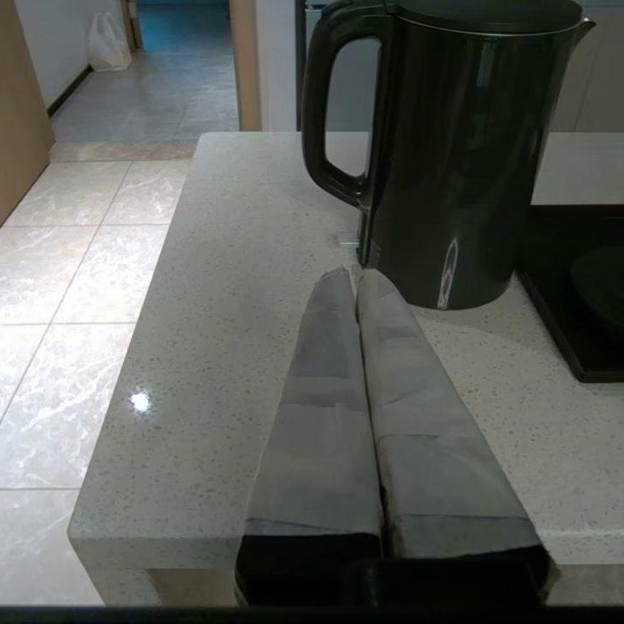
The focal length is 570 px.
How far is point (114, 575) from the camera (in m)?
0.35
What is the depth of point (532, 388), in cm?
41.3
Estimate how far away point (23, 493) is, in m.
1.34
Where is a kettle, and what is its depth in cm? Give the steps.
Location: (457, 156)
Endpoints: (303, 91), (538, 167)
Apparent size = √((538 - 303)² + (167 - 91)²) = 247 px
Real size ≈ 18.4 cm
Depth = focal length × real size / apparent size = 570 × 18.4 / 247 = 42.5 cm
